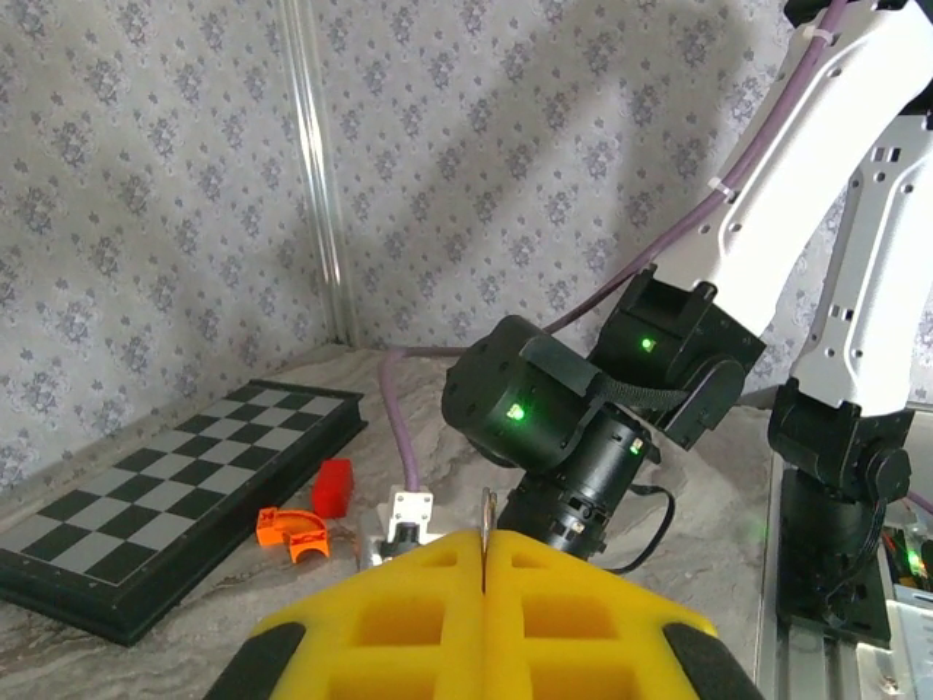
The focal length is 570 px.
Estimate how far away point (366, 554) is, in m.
0.30
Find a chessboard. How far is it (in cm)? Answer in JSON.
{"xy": [111, 554], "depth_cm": 46.7}
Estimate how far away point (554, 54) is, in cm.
74.5
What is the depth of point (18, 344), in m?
0.62
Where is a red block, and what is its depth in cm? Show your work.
Position in the image: (331, 492)
Edge pixels: (332, 460), (332, 518)
Apparent size = 518 - 460 = 58 px
True size: about 6.1 cm
Distance from the camera = focal length * true size / apparent size = 570 * 6.1 / 58 = 59.9 cm
